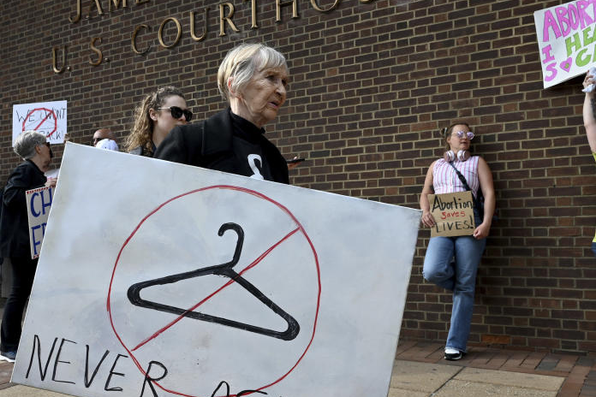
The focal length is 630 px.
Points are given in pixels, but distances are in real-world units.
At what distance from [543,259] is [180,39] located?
4.49 metres

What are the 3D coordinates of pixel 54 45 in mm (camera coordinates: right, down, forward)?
(-3174, -1992, 8197)

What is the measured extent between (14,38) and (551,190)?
7.22 m

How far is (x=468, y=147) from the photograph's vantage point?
5135 mm

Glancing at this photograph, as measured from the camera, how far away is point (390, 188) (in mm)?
5630

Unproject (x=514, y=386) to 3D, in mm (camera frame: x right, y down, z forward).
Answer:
(1369, 1190, 3987)

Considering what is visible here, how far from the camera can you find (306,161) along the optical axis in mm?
6120

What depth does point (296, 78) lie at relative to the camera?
20.2 feet

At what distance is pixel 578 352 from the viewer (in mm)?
4751

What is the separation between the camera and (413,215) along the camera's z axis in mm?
1684

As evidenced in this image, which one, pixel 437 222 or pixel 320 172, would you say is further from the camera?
pixel 320 172

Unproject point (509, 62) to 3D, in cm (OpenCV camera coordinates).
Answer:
(172, -110, 511)

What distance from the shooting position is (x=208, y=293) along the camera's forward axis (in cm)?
171

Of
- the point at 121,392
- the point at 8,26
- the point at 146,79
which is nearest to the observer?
the point at 121,392

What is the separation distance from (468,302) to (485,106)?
5.30 feet

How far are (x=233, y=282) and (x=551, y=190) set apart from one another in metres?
3.86

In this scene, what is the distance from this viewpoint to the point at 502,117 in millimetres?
5114

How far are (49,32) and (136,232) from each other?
747cm

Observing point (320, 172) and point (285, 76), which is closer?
point (285, 76)

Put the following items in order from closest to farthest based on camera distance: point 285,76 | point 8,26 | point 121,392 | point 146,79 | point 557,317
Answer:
point 121,392 < point 285,76 < point 557,317 < point 146,79 < point 8,26

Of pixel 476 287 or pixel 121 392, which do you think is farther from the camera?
pixel 476 287

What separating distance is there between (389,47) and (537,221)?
200cm

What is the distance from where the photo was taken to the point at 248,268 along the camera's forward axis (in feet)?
5.63
